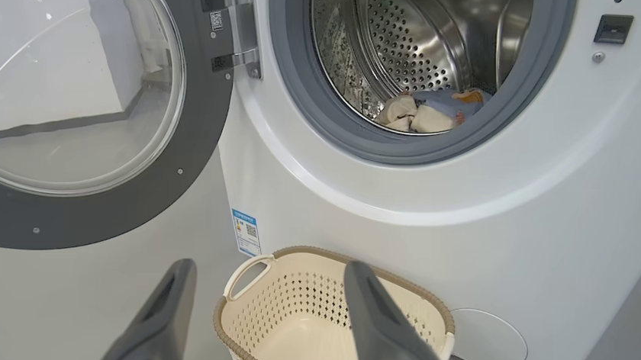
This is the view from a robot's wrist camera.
(1) Could you tell me how far apart the spot at pixel (437, 163) and the spot at pixel (385, 25) really are?
Solution: Approximately 0.330 m.
(2) Could you tell me how far apart the spot at pixel (313, 30) and the spot at pixel (500, 259) really are?
Solution: Approximately 0.365 m.
(3) Could you tell me how far apart the spot at pixel (331, 165) and the spot at pixel (375, 94) really are?
Solution: Approximately 0.180 m.
(4) How far away does the spot at pixel (1, 134) sit from the point where this was shot?
Solution: Approximately 0.329 m.
(5) Tell me if the spot at pixel (385, 25) is beyond 1 m from the camera.
Solution: No.
(6) I want the one farther from the camera, the spot at pixel (375, 94) or the spot at pixel (313, 30).
Solution: The spot at pixel (375, 94).
